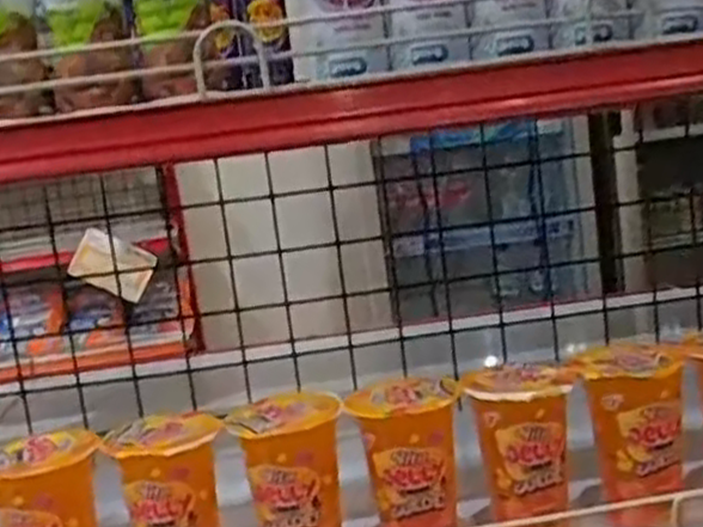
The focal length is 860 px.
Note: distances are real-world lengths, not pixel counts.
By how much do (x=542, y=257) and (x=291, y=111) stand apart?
1.651ft

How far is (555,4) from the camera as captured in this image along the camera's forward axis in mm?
555

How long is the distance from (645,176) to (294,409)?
565 millimetres

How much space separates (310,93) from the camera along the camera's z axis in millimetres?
504

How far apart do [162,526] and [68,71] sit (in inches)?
11.14

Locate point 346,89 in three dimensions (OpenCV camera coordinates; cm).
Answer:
(-0.3, -10.2, 50.3)

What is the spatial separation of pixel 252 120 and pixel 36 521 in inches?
10.31

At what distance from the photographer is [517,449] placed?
0.513 meters

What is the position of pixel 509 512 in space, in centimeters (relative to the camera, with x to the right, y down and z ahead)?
(9.6, 15.1, 52.3)

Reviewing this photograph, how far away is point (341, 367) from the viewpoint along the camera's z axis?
3.159ft

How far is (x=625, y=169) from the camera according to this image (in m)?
0.916

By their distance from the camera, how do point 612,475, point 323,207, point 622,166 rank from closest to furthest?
point 612,475, point 323,207, point 622,166

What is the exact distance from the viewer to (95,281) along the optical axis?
0.799m

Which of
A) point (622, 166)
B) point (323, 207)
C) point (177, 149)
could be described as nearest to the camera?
point (177, 149)

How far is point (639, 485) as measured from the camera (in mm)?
531

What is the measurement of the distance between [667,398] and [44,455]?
1.225ft

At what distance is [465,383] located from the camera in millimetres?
545

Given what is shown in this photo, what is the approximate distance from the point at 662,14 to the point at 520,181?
12.00 inches

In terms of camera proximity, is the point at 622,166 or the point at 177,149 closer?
the point at 177,149

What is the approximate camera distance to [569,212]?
2.853ft

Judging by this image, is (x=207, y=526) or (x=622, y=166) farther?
(x=622, y=166)

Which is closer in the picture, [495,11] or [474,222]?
[495,11]

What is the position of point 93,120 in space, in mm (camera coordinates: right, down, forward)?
(-151, -84, 501)
